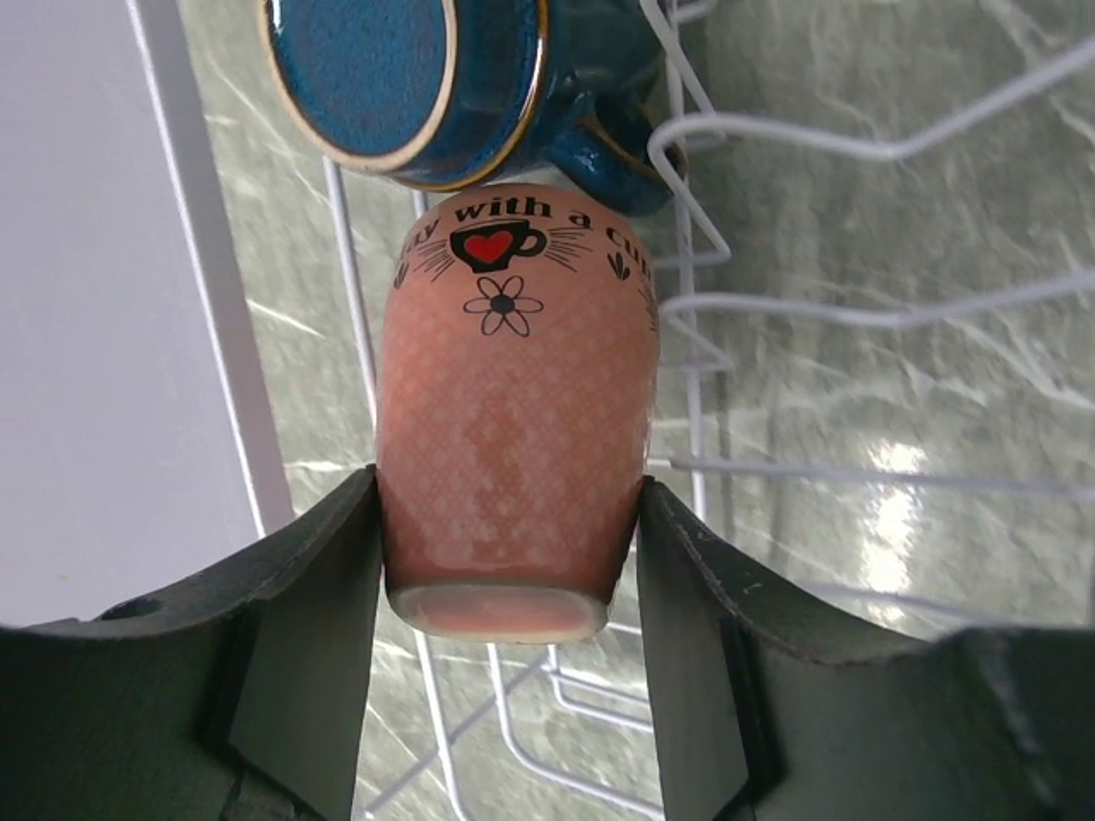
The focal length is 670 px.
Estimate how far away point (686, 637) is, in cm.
9.7
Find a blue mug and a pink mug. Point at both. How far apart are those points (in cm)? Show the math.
Blue mug: pixel (435, 94), depth ≈ 12.1 cm
Pink mug: pixel (519, 368), depth ≈ 12.3 cm
Offset across the image ≈ 5.2 cm
Depth offset = 12.3 − 12.1 = 0.2 cm
Straight-line distance = √(offset across the image² + depth offset²) = √(5.2² + 0.2²) = 5.2 cm
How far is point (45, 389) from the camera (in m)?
0.270
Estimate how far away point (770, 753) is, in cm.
6.4
